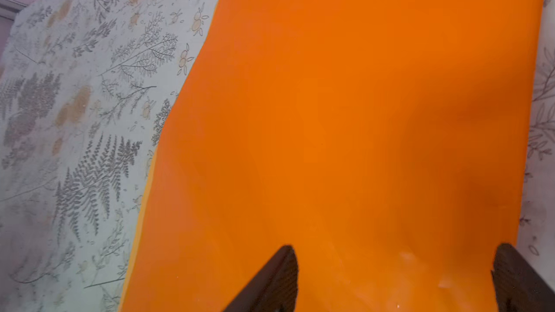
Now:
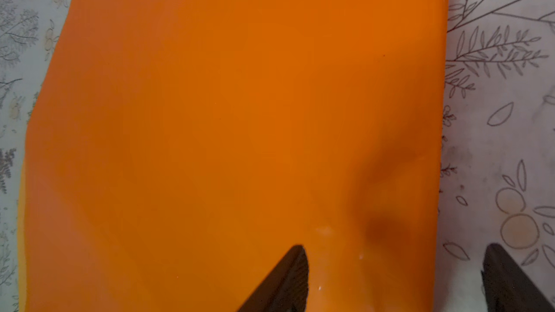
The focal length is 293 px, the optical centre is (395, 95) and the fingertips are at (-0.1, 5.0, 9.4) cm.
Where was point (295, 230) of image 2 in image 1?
[381, 252]
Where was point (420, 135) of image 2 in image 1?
[503, 186]
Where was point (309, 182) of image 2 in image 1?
[399, 211]
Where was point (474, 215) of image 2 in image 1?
[545, 265]
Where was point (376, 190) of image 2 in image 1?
[457, 227]
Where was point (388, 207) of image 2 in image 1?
[467, 243]
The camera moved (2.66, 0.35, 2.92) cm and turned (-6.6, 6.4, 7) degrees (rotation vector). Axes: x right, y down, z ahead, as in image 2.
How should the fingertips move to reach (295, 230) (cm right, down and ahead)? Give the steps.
Match in image 1: (381, 252)
Lens distortion: small
Without the rotation = (381, 252) rotated by (6.6, -6.4, -7) degrees = (366, 214)
Parallax in x = 366 − 295 = 71 px
Pixels from centre = 366 − 395 = -29 px
Depth = (focal length × move right − pixels from centre × move ahead) / parallax = (293 × 2.66 − (-29) × 2.92) / 71 = (779.38 − (-84.68)) / 71 = 864.06 / 71 = 12.2 cm
Right of the camera ≈ -4.2 cm
Down from the camera ≈ 5.2 cm
From the fingertips = (right, down, depth) − fingertips = (-4.2, 5.2, 12.2) − (-0.1, 5.0, 9.4) = (-4.1, 0.2, 2.8) cm
Between the fingers? no
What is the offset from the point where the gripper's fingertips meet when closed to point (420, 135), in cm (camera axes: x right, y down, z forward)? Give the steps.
Match in image 1: (503, 186)
Lens distortion: small
Without the rotation = (503, 186) rotated by (6.6, -6.4, -7) degrees = (473, 137)
Parallax in x = 473 − 420 = 53 px
Pixels from centre = 473 − 395 = 78 px
Depth = (focal length × move right − pixels from centre × move ahead) / parallax = (293 × 2.66 − 78 × 2.92) / 53 = (779.38 − 227.76) / 53 = 551.62 / 53 = 10.4 cm
Right of the camera = (x − centre x) × depth / focal length = (420 − 395) × 10.4 / 293 = 0.9 cm
Down from the camera = (y − centre y) × depth / focal length = (135 − 95) × 10.4 / 293 = 1.4 cm
From the fingertips = (right, down, depth) − fingertips = (0.9, 1.4, 10.4) − (-0.1, 5.0, 9.4) = (1.0, -3.6, 1.0) cm
Between the fingers? no
